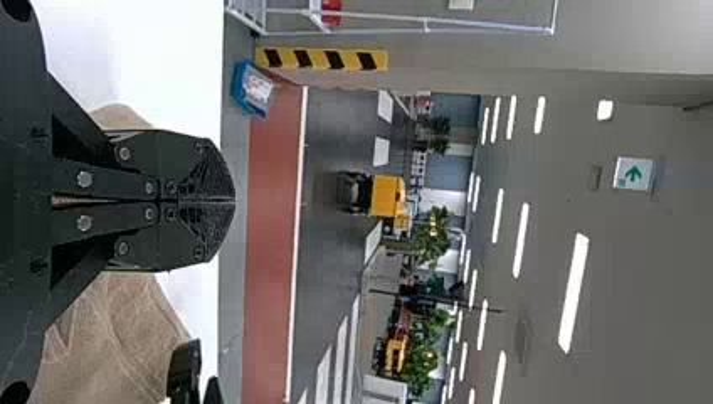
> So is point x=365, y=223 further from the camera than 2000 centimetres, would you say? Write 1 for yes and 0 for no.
0
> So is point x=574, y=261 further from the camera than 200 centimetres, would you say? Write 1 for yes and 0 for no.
1
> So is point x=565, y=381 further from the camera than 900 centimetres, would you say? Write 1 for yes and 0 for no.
0
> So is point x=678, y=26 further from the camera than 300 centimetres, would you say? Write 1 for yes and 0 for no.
0
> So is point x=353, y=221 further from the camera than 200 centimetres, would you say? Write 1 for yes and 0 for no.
1
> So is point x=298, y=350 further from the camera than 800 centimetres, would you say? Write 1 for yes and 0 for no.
0
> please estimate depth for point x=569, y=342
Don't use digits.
three hundred seventy-five centimetres
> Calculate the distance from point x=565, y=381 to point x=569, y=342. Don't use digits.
forty centimetres
